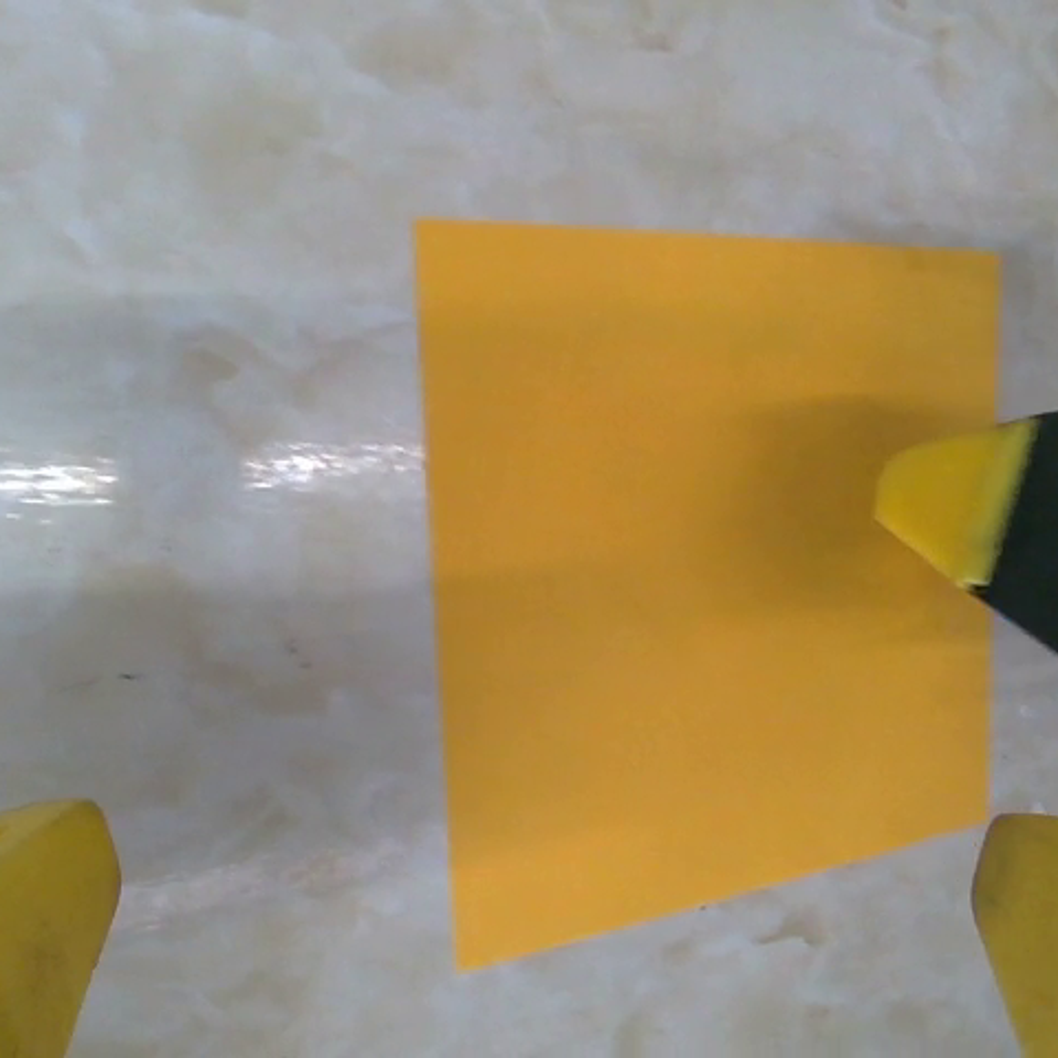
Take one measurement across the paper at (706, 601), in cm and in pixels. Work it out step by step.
Physical size: about 19.6 cm
Edge pixels: (706, 236), (706, 902)
Size in pixels = 902 - 236 = 666 px
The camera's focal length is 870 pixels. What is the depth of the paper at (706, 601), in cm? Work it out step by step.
Depth = focal length * physical size / size in pixels = 870 * 19.6 / 666 = 25.6 cm
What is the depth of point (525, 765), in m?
0.235
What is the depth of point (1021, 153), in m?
0.283
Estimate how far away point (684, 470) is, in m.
0.246
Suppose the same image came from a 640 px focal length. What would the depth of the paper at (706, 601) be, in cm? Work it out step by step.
Depth = focal length * physical size / size in pixels = 640 * 19.6 / 666 = 18.8 cm
